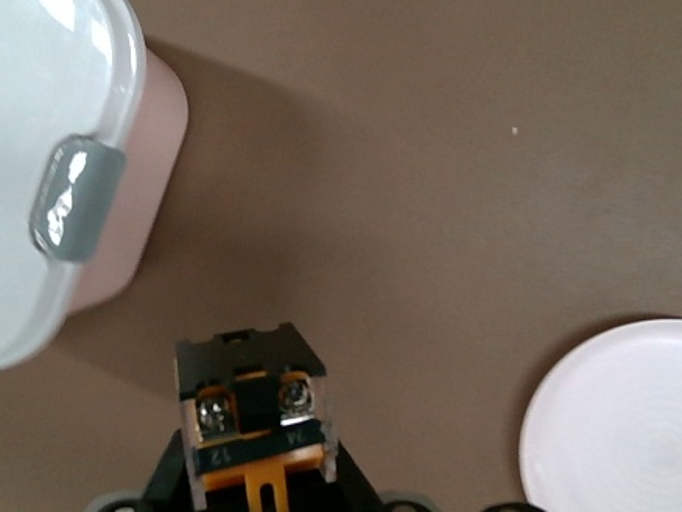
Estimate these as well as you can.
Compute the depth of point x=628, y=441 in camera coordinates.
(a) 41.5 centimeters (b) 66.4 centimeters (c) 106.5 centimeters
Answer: a
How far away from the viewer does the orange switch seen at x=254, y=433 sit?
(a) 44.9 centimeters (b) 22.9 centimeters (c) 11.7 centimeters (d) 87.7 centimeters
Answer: c
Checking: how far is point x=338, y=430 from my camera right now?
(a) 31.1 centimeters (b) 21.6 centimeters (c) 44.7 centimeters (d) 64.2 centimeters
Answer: c
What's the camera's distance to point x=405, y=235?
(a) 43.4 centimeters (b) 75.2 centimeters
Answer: a
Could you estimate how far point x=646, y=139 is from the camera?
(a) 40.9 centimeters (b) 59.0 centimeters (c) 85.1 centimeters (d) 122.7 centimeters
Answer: a
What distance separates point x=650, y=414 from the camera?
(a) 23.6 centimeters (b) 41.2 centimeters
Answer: b
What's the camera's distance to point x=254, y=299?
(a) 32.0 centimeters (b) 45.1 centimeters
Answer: b
